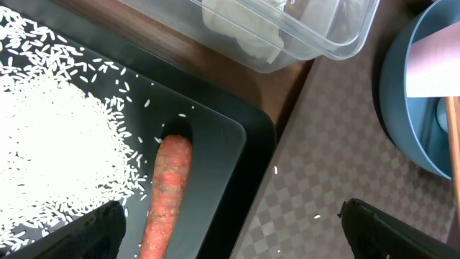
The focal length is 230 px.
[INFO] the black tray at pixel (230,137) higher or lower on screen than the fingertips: higher
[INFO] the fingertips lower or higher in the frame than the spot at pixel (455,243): higher
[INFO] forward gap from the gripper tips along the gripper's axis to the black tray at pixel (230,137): 118 mm
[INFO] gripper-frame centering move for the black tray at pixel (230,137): left 1 mm / down 27 mm
